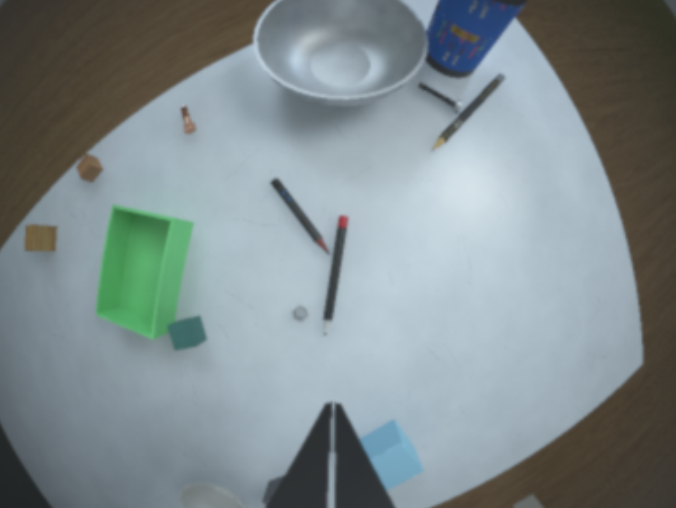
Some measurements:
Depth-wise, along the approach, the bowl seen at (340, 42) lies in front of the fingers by ten inches.
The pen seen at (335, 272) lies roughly six inches from the fingertips.
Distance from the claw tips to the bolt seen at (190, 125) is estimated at eleven inches.
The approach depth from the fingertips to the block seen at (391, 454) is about two inches.
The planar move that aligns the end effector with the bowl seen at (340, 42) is zero inches to the right and nine inches up.
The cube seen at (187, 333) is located seven inches from the end effector's fingertips.
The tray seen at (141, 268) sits ten inches from the gripper's fingertips.
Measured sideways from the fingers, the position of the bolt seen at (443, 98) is four inches to the right.
